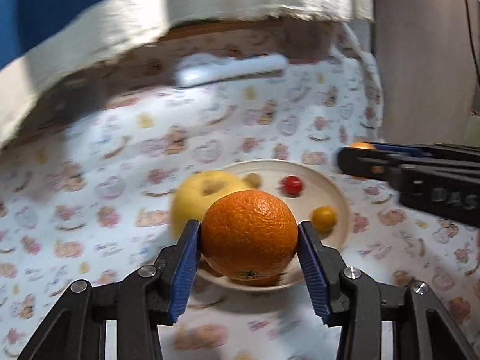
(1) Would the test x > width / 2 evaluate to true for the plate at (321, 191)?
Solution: yes
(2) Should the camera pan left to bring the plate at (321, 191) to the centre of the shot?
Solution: no
